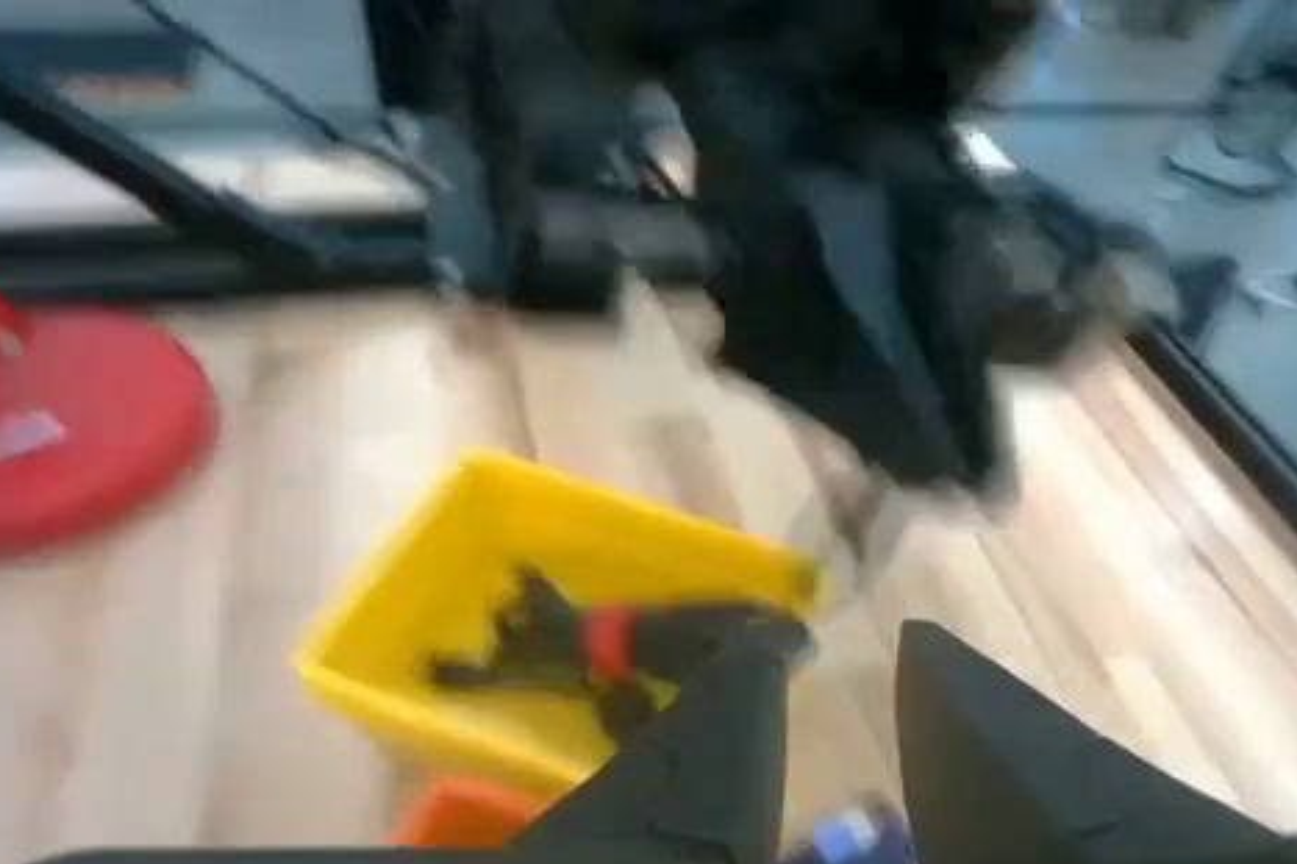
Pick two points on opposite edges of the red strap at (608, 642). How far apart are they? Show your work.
True size ≈ 2.6 cm
Edges: (608, 609), (608, 682)
Apparent size = 682 - 609 = 73 px
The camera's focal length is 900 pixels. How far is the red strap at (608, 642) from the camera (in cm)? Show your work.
Depth = focal length * true size / apparent size = 900 * 2.6 / 73 = 32.1 cm
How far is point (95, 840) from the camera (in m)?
0.308
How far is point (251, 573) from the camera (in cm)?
39.1
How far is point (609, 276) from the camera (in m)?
0.221
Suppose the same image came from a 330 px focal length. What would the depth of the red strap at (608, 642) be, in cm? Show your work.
Depth = focal length * true size / apparent size = 330 * 2.6 / 73 = 11.8 cm
